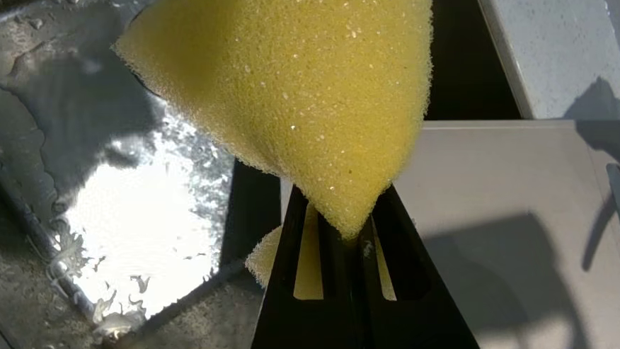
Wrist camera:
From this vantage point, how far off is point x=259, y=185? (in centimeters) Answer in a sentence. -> In camera coordinates, point x=259, y=185 has a depth of 60 centimeters.
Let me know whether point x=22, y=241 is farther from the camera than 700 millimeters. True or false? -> False
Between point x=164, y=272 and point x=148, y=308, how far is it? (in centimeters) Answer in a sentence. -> As the crow flies, point x=148, y=308 to point x=164, y=272 is 4 centimeters.
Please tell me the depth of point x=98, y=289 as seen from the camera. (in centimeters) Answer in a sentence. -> From where the picture was taken, point x=98, y=289 is about 52 centimeters away.
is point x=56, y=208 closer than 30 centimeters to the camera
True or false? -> False
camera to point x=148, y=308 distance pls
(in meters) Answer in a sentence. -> From where the picture was taken, point x=148, y=308 is about 0.53 meters away.
